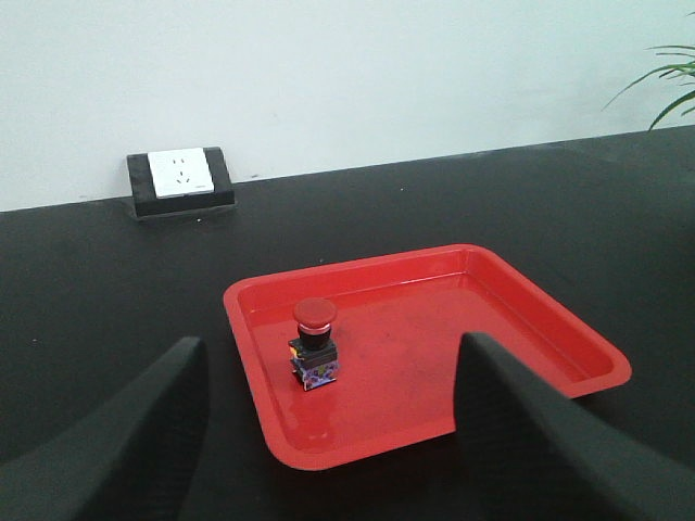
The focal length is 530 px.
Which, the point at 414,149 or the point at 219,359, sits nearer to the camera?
the point at 219,359

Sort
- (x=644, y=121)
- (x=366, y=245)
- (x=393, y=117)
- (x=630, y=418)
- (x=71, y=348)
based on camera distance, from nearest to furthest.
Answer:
(x=630, y=418) < (x=71, y=348) < (x=366, y=245) < (x=393, y=117) < (x=644, y=121)

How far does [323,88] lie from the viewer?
3.036 feet

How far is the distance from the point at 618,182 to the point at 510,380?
1.01m

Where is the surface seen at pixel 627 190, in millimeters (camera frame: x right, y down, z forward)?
(505, -82, 946)

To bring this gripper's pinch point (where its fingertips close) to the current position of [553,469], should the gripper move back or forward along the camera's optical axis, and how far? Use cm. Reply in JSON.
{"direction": "back", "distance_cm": 4.4}

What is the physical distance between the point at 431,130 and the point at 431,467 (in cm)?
75.3

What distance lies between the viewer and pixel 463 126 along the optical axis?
1080 mm

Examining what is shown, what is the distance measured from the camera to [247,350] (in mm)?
482

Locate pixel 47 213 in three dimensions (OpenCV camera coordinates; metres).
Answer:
(-0.435, -0.036, 0.808)

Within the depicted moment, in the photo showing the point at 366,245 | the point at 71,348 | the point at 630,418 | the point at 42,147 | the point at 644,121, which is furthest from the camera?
the point at 644,121

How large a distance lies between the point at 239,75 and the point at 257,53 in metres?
0.04

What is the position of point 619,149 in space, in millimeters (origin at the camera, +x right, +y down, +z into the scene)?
(601, -189, 1158)

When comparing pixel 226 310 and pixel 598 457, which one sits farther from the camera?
pixel 226 310

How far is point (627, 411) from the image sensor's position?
476 mm

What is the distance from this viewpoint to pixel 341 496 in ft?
1.28

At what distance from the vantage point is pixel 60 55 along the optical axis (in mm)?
753

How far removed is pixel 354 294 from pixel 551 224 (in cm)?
37.1

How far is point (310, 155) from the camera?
97.2 cm

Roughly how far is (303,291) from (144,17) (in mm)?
475

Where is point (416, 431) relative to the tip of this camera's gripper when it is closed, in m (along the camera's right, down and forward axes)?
(0.059, 0.116, 0.285)

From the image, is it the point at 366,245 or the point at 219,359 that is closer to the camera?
the point at 219,359

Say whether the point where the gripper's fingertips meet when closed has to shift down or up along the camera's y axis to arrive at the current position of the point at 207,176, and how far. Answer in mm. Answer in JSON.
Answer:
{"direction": "up", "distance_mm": 126}

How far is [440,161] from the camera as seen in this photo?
1.06 metres

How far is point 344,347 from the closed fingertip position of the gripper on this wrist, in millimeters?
423

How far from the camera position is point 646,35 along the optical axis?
3.824ft

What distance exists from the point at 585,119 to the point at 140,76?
0.94 meters
